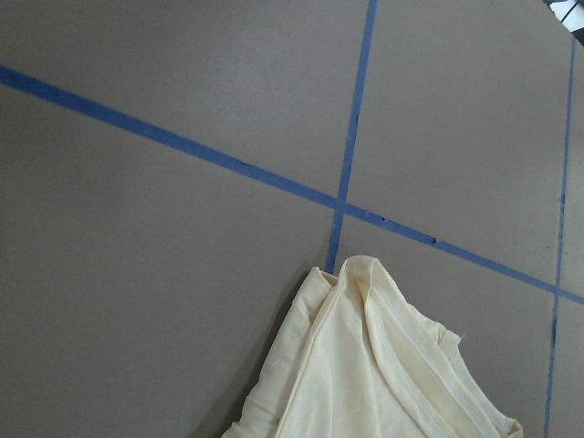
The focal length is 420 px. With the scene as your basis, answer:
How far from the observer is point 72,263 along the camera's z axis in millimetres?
229

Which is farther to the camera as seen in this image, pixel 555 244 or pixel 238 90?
pixel 555 244

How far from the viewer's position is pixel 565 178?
0.532 m

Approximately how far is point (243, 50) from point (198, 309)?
0.174 m

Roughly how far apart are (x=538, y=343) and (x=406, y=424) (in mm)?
251

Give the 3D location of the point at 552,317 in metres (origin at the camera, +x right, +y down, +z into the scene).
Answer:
(0.312, 0.115, 0.508)

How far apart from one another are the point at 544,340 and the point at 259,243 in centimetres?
39.7

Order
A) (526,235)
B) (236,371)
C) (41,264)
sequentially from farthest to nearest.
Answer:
(526,235) > (236,371) > (41,264)

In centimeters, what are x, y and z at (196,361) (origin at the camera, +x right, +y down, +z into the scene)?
(-6.0, 8.8, 26.6)

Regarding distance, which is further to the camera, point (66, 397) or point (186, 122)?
point (186, 122)

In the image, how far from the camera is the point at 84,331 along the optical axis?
23.2 cm

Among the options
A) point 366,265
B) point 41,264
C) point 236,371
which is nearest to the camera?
point 41,264

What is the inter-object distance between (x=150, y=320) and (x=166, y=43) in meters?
0.168

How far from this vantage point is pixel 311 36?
1.046 feet

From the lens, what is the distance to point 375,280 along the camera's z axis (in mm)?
323

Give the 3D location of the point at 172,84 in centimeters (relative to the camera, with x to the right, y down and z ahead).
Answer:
(-7.4, -8.4, 26.0)

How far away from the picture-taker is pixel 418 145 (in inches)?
14.95

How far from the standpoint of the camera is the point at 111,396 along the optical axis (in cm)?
23.8

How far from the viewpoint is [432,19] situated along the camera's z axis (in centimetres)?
39.9

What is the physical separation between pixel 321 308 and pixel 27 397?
17.9cm

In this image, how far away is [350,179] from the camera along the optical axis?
1.112ft

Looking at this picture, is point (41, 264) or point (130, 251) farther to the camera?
point (130, 251)

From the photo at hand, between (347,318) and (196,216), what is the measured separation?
0.427 ft
